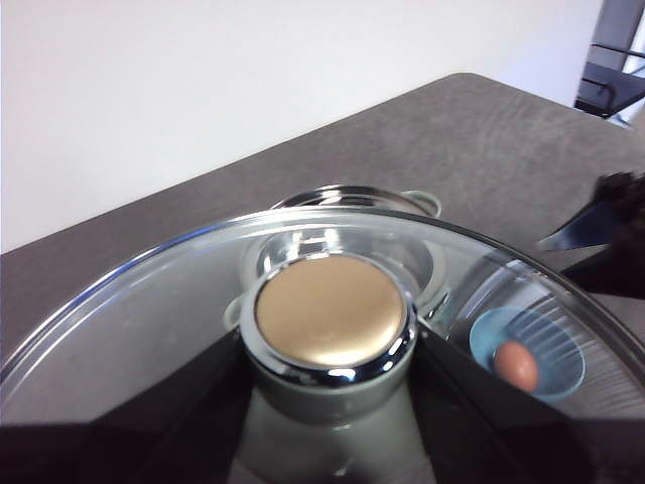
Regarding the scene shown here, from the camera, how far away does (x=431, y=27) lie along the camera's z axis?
104.8 centimetres

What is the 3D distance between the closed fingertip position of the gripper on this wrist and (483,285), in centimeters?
9.6

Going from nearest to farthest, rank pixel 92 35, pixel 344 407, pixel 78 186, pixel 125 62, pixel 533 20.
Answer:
pixel 344 407
pixel 92 35
pixel 125 62
pixel 78 186
pixel 533 20

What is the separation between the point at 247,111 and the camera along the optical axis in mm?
886

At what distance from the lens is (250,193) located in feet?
2.729

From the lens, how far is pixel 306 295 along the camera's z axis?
0.106 meters

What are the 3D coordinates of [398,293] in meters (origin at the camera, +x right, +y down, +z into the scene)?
(0.016, 0.012, 0.106)

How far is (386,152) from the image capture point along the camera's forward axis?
0.900 metres

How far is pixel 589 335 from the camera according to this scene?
17.4cm

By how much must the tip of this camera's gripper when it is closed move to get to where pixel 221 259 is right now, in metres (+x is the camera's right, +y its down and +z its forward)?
(-0.048, -0.019, 0.071)

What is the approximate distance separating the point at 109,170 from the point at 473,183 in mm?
633

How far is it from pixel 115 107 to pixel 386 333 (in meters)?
0.775

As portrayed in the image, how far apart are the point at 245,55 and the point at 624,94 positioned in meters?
1.577

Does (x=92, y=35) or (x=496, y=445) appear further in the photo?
(x=92, y=35)

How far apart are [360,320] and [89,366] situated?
123 millimetres

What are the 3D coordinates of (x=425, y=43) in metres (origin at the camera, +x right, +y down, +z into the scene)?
(0.221, -0.460, 1.063)

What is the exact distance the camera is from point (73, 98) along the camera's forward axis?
69.7cm

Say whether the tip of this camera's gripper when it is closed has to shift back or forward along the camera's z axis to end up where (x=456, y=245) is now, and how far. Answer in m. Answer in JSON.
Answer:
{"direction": "forward", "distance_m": 0.072}

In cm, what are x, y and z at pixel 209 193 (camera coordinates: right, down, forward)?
(-22.4, -9.2, 84.8)

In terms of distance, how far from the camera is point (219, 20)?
30.11 inches

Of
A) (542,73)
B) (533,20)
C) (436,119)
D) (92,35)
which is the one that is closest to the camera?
(92,35)

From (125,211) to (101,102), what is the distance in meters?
0.193

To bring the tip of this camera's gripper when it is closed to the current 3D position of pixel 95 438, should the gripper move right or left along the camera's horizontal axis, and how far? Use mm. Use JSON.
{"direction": "left", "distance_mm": 29}

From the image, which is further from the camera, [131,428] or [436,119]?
[436,119]

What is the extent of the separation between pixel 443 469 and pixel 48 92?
0.771 metres

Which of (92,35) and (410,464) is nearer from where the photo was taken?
(410,464)

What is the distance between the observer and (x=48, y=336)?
0.172 metres
